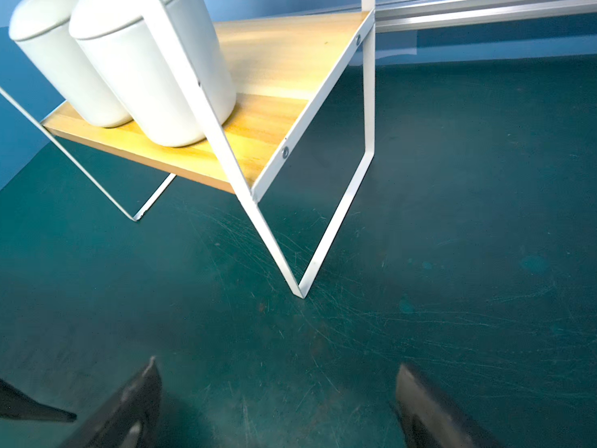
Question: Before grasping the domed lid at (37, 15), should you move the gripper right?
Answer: No

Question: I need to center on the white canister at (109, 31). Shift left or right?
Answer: Left

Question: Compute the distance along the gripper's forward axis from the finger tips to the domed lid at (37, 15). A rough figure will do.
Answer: 16 centimeters

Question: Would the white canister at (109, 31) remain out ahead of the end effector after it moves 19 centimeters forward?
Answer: No

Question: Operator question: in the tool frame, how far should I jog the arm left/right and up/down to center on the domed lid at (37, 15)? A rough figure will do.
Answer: Left: 16 centimeters, up: 13 centimeters

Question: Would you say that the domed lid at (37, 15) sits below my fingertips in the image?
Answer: No

